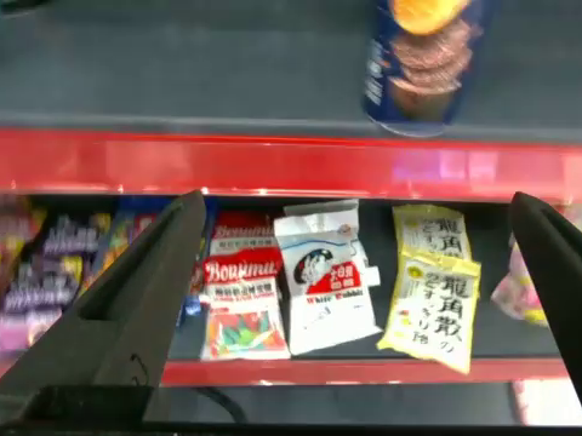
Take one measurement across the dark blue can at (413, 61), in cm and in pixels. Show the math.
Actual span ≈ 5.7 cm
Endpoints: (369, 54), (466, 71)
Apparent span = sqrt((466 - 369)^2 + (71 - 54)^2) = 98 px
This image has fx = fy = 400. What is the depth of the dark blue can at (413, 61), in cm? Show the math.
Depth = focal length * actual span / apparent span = 400 * 5.7 / 98 = 23.3 cm
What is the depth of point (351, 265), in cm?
63.0
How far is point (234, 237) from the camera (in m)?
0.683
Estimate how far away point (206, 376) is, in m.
0.585
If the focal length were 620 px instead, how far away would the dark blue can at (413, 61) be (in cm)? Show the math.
Depth = focal length * actual span / apparent span = 620 * 5.7 / 98 = 36.1 cm
